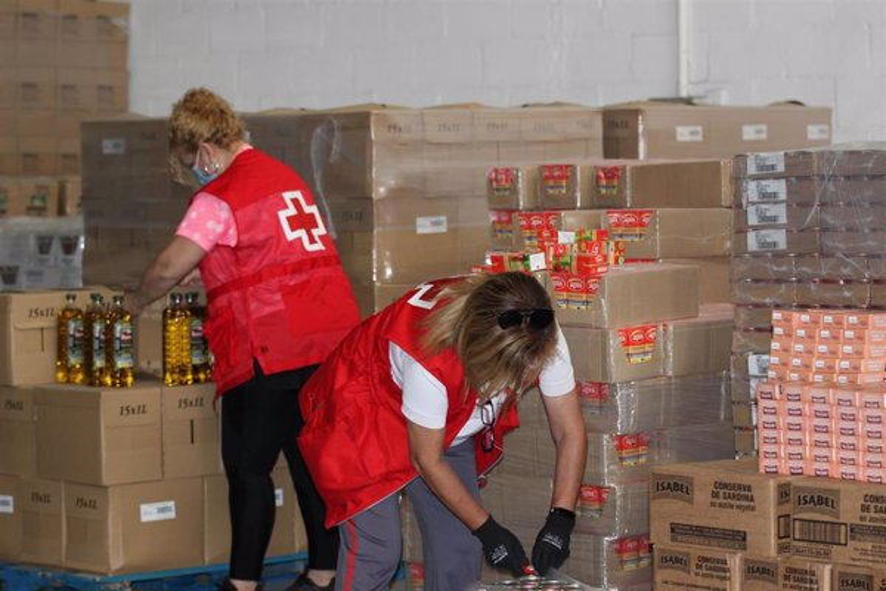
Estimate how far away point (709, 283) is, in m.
5.762
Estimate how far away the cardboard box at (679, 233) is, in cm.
559.4
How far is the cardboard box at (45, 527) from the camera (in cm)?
604.7
